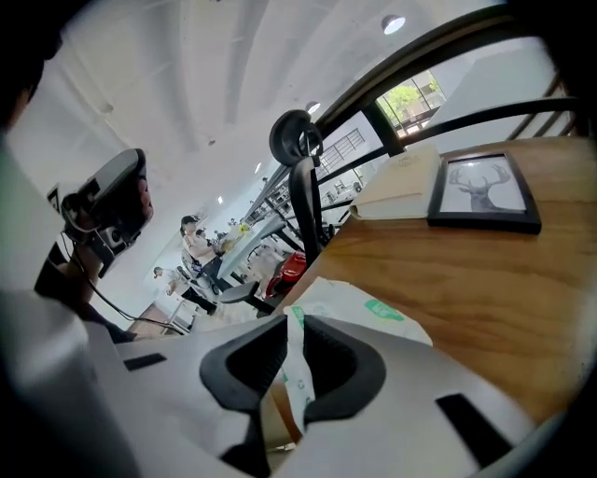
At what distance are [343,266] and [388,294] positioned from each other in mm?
96

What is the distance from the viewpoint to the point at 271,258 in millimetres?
2851

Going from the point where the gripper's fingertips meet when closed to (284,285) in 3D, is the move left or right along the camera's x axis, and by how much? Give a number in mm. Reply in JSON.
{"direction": "left", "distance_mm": 76}

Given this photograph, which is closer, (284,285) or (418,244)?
(418,244)

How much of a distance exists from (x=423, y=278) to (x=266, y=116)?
217.26 inches

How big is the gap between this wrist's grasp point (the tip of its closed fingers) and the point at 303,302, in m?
0.083

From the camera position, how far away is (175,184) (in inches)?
123.73

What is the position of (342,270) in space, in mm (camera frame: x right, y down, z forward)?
(74, 45, 230)

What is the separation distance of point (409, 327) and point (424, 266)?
81 millimetres

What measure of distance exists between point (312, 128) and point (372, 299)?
0.507 m

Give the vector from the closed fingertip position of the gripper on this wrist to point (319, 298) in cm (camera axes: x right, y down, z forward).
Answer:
(3.4, 1.8, 6.8)

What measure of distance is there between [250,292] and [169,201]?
4.813m

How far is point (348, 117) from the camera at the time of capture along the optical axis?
381 mm

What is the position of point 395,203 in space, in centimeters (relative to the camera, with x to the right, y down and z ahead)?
(15.8, -6.5, 20.1)

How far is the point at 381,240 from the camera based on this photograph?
21.3 cm

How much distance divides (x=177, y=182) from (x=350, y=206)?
490.1 cm

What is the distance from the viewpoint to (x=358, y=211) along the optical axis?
283 millimetres

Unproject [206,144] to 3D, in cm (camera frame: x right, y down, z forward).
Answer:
(-262.6, -283.5, 312.4)

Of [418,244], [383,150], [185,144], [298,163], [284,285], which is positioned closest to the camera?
[418,244]

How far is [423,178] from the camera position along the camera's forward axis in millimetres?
170

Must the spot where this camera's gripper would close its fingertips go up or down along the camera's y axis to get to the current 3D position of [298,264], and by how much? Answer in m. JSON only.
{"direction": "down", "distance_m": 0.069}

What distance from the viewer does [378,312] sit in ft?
0.396

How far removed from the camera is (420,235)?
0.163 m

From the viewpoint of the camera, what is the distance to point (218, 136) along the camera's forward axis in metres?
3.220

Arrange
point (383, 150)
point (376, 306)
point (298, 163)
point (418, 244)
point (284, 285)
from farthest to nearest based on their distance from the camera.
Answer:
point (284, 285) → point (383, 150) → point (298, 163) → point (418, 244) → point (376, 306)

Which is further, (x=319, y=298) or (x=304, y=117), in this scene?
(x=304, y=117)

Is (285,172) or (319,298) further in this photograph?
(285,172)
